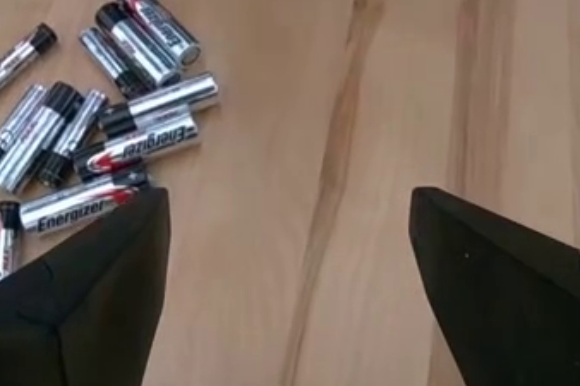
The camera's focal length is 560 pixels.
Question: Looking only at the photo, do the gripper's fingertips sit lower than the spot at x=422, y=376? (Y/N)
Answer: N

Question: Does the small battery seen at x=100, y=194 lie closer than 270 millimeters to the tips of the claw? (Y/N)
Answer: Y

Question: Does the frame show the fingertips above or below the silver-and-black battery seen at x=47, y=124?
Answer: below

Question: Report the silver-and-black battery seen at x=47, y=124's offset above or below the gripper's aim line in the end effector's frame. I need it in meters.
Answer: down by 0.023 meters

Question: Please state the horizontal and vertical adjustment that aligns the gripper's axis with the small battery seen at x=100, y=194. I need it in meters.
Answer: left by 0.064 meters and down by 0.043 meters

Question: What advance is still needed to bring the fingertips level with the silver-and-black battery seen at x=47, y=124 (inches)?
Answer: 4.5 inches

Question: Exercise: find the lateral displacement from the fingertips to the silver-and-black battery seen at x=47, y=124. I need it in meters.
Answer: left by 0.089 meters

